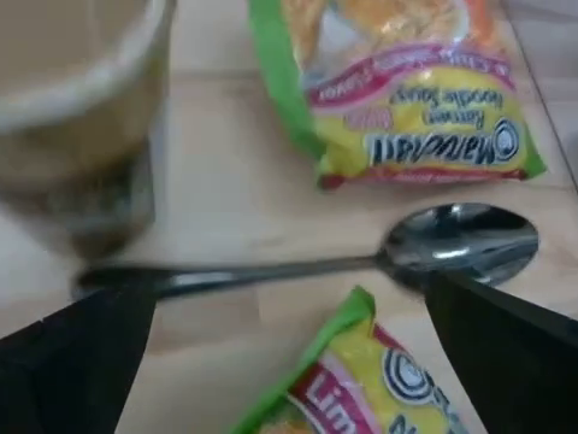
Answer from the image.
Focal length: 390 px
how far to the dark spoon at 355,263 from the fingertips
85 millimetres
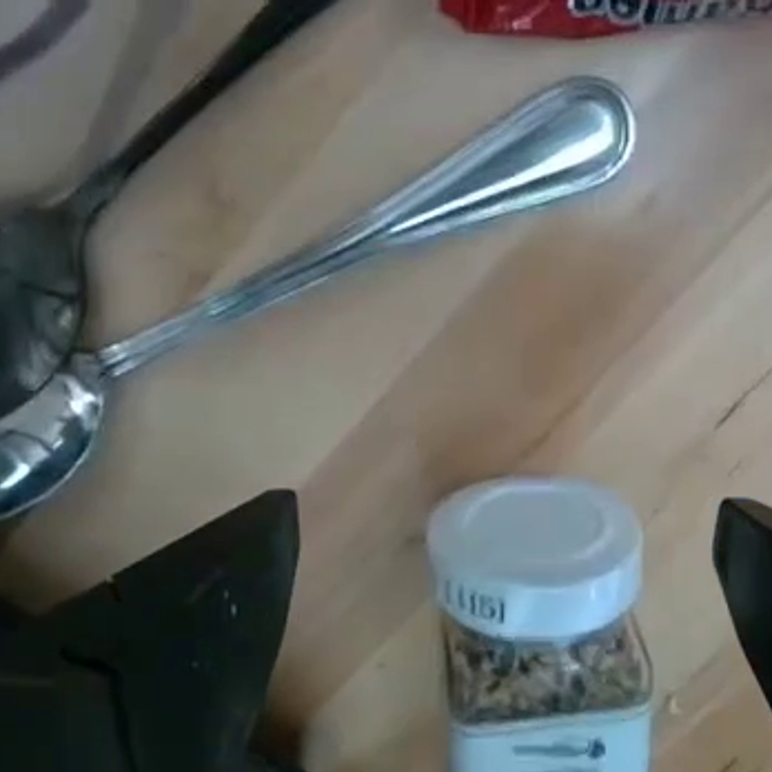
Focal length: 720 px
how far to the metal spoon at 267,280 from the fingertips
77 millimetres
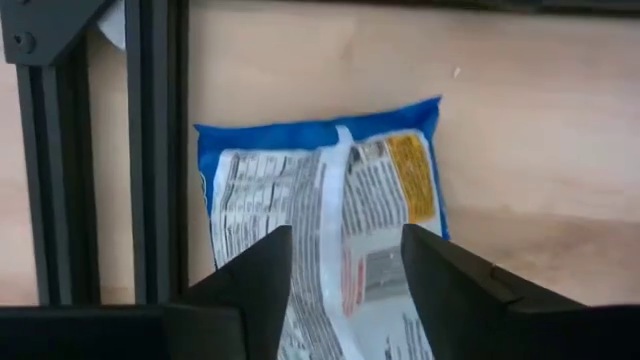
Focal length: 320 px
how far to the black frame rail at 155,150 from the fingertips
106 millimetres
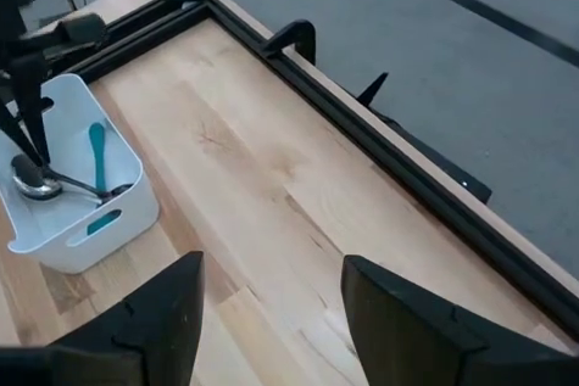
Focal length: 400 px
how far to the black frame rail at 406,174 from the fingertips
337 millimetres
